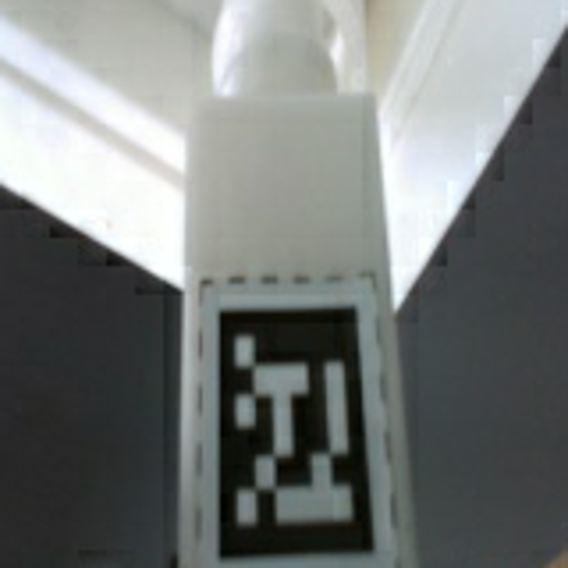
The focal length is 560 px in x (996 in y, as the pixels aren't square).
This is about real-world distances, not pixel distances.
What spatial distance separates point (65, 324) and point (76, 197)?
0.075 meters

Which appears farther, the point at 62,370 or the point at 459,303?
the point at 62,370

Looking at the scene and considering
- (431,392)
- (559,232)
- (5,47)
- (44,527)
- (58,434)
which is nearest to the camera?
(5,47)

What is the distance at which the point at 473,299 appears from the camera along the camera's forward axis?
195 mm

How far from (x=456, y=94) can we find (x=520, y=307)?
8.7 centimetres

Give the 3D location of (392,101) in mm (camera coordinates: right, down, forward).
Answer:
(24, -23, 127)

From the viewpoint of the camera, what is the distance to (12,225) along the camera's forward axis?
18.6 centimetres

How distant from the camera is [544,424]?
224mm

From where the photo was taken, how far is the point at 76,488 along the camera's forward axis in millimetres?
257

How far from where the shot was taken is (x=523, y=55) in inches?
4.74

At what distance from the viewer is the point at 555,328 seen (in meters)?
0.200

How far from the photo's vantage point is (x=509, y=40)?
0.392 ft

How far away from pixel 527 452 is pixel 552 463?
0.012m

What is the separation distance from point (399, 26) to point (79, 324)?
0.450 feet

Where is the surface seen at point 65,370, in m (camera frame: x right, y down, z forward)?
(-0.087, 0.020, 0.219)

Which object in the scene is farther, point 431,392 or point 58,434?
point 58,434

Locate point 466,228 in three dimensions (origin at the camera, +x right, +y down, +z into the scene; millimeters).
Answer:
(58, -10, 181)

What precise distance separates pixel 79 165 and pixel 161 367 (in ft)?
0.284

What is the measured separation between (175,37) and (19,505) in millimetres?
185

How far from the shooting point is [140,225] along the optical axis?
145 mm

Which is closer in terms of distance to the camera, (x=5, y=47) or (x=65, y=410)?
(x=5, y=47)

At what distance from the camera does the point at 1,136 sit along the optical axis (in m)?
0.134

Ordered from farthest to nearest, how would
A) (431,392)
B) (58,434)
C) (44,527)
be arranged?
(44,527)
(58,434)
(431,392)
